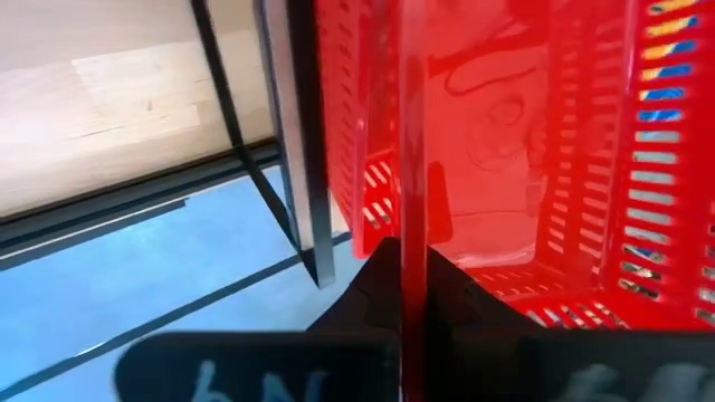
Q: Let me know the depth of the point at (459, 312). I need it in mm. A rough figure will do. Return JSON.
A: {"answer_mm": 63}
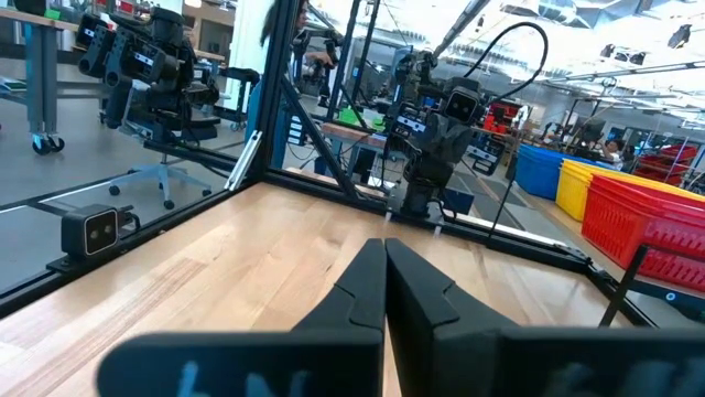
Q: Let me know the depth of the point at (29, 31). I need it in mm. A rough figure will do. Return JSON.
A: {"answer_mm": 2990}
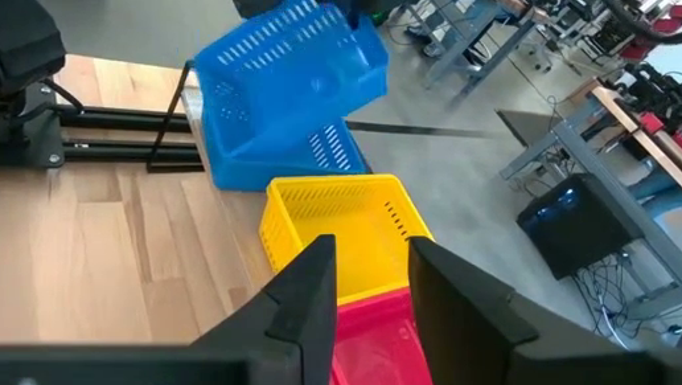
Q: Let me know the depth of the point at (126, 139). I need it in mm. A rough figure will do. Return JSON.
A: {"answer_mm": 543}
